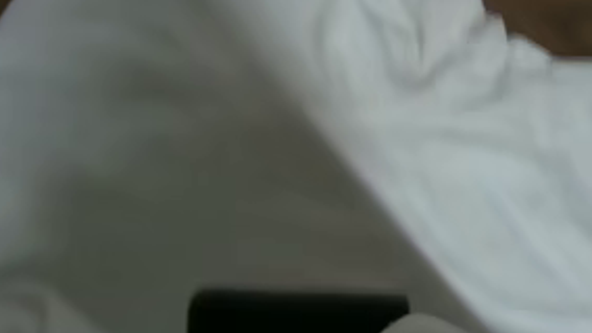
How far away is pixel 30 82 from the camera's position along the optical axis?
258mm

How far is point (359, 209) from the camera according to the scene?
281 mm

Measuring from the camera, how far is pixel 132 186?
0.845ft

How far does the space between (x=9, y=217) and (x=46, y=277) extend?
2.3 cm

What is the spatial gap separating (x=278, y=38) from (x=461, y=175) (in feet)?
0.332

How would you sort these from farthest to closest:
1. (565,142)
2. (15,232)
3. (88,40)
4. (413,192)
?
1. (565,142)
2. (413,192)
3. (88,40)
4. (15,232)

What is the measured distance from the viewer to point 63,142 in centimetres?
25.5

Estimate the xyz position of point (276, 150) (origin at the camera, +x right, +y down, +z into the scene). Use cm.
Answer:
(-0.6, -0.6, 27.8)

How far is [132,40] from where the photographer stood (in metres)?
0.275

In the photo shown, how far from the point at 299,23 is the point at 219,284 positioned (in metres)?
0.118

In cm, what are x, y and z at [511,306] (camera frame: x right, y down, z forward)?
(9.5, 6.2, 28.7)

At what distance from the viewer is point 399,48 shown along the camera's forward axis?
12.35 inches

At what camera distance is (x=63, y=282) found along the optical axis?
9.52 inches

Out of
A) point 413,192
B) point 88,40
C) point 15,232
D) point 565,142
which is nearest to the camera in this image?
point 15,232

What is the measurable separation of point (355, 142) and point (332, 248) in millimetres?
48

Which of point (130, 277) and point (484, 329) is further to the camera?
point (484, 329)

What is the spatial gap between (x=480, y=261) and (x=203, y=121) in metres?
0.130

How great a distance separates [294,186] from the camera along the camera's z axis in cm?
27.6

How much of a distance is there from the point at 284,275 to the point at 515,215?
114mm

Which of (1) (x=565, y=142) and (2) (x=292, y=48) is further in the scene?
(1) (x=565, y=142)

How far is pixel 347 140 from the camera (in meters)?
0.290

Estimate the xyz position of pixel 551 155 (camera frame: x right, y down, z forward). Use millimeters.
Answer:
(127, -6, 321)
